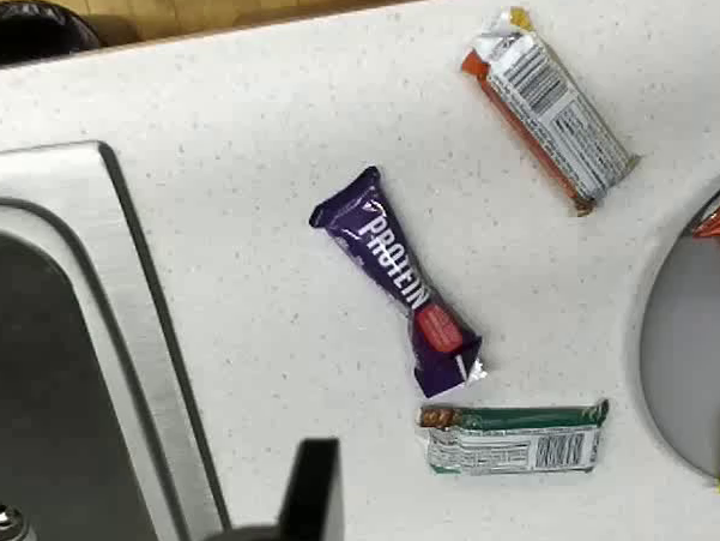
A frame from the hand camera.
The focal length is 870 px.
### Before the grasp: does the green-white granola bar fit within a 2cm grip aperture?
No.

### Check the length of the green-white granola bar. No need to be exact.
12cm.

